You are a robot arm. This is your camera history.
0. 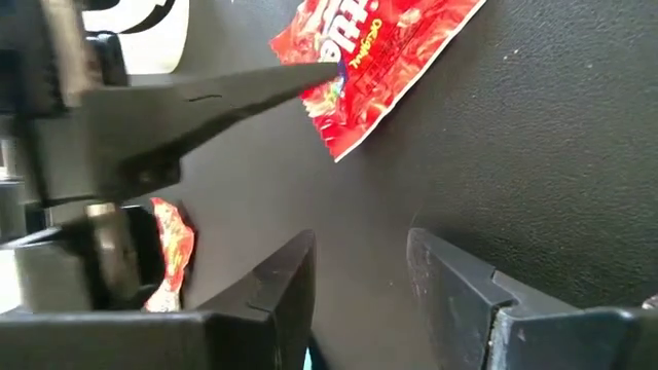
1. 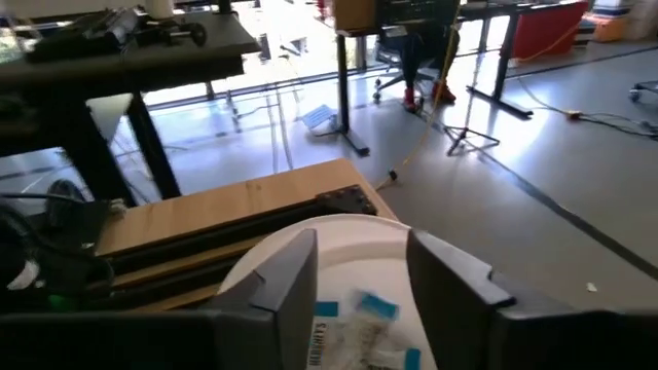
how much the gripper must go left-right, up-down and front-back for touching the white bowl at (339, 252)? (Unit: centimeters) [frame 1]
left by 0.7; down by 8.7; forward by 13.3

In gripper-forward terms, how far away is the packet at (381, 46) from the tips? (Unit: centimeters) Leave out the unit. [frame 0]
2.8

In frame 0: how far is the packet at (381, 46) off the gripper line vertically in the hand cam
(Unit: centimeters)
up by 6.0

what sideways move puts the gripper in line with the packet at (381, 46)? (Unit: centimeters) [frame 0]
right by 0.5

